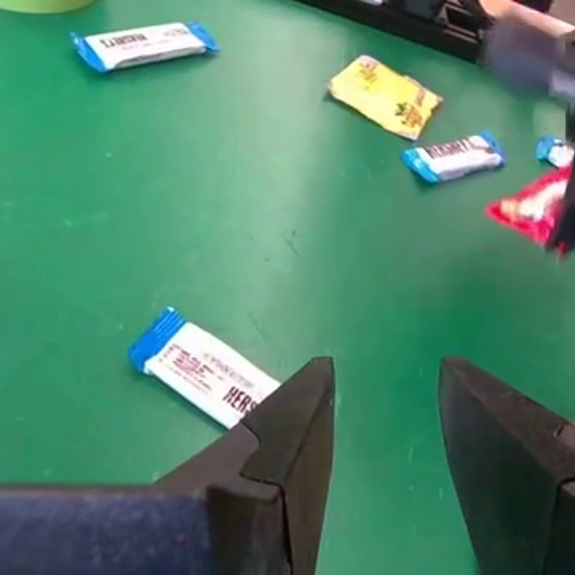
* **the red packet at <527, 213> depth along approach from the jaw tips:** 25.9 centimetres
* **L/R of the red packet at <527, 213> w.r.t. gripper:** Right
